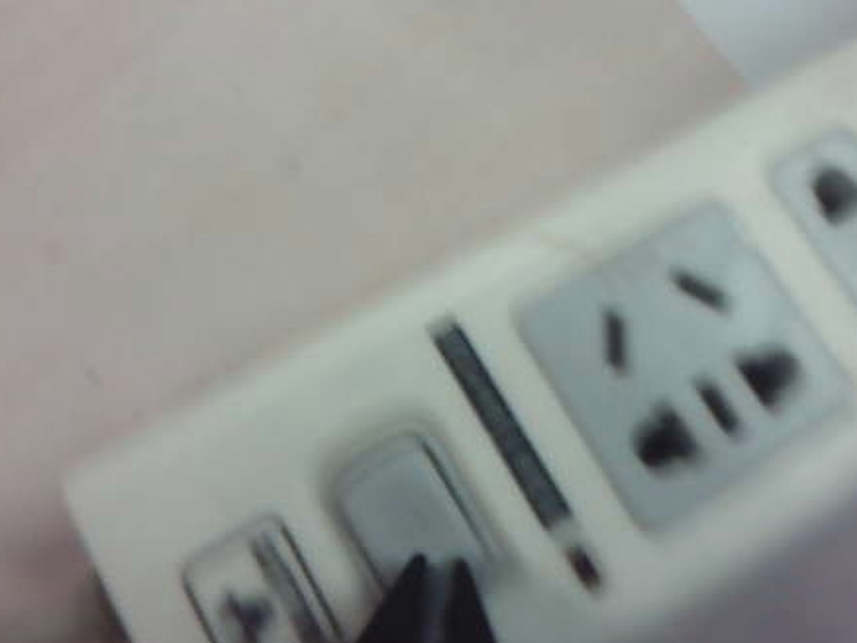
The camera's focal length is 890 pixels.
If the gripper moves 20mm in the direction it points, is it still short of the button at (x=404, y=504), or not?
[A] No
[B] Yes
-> [A] No
